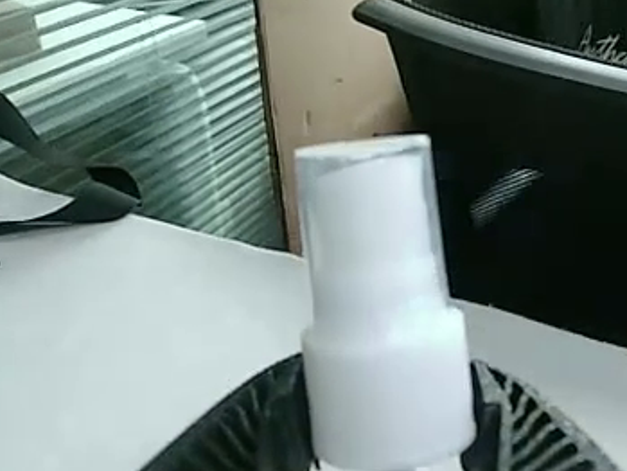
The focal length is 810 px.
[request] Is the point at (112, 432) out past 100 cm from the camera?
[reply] No.
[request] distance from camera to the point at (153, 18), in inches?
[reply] ~43.7 in.
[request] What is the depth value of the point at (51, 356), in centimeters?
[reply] ~58.0 cm.
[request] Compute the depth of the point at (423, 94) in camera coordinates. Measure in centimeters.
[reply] ~62.2 cm.
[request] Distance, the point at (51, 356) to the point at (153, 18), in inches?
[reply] ~25.4 in.
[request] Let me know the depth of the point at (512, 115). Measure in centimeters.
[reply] ~57.0 cm.
